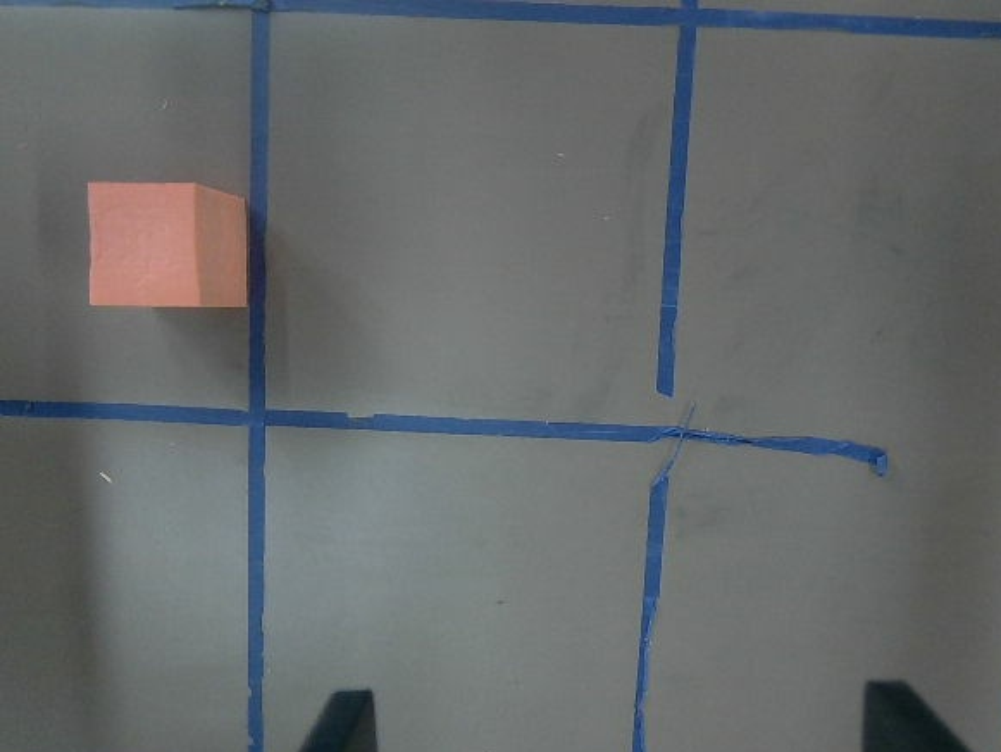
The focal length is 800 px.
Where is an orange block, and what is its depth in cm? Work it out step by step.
Position in the image: (166, 240)
Endpoints: (167, 183), (167, 306)
Size in pixels = 306 - 183 = 123 px
True size ≈ 6.2 cm
Depth = focal length × true size / size in pixels = 800 × 6.2 / 123 = 40.3 cm
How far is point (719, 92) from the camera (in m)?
0.45
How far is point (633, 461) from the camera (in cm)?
48.1
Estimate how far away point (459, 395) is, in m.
0.48
